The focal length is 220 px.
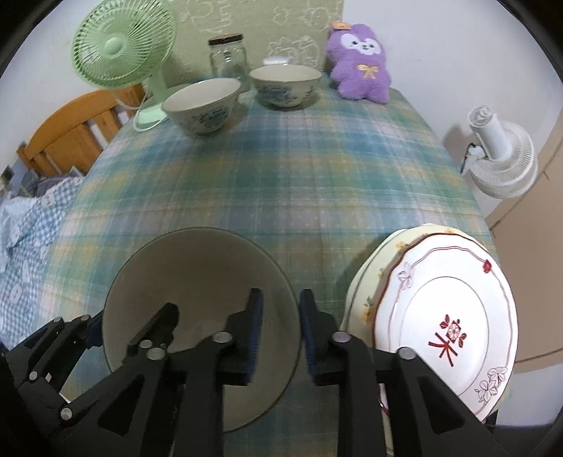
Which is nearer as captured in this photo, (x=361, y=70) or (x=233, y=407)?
(x=233, y=407)

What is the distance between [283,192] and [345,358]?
199 mm

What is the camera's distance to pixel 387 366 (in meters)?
0.064

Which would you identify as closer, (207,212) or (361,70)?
(207,212)

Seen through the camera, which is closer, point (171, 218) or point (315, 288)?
point (315, 288)

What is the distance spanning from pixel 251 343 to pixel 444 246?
17.1 cm

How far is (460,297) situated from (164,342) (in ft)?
0.772

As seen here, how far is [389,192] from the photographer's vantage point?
0.776 ft

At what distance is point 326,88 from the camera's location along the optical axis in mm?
389

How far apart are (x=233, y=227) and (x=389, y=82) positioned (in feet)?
1.482

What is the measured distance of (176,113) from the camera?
231 millimetres

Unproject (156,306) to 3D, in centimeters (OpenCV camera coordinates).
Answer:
(-9.1, 4.8, 13.6)

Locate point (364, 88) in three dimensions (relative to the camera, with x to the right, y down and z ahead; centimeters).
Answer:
(17.2, -31.0, 33.5)

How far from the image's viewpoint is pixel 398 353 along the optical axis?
0.064m

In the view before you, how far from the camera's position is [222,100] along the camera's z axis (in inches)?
9.33

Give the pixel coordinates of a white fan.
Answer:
(500, 154)

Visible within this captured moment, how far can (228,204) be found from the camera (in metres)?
0.233

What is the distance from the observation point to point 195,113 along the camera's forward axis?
234 millimetres
